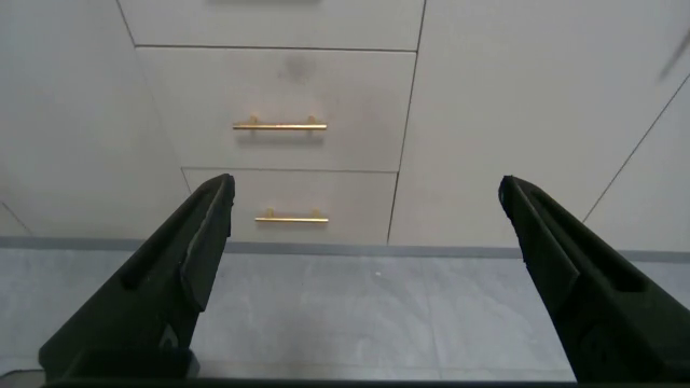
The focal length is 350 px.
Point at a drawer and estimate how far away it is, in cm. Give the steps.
Position in the image: (219, 86)
Endpoints: (158, 107), (405, 112)
Apparent size = √((405 - 158)² + (112 - 107)²) = 247 px
Actual size ≈ 41.7 cm
Depth = focal length · actual size / apparent size = 350 · 41.7 / 247 = 59.1 cm
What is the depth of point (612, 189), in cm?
73.9
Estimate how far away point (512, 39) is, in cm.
52.1
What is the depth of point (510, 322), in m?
0.79
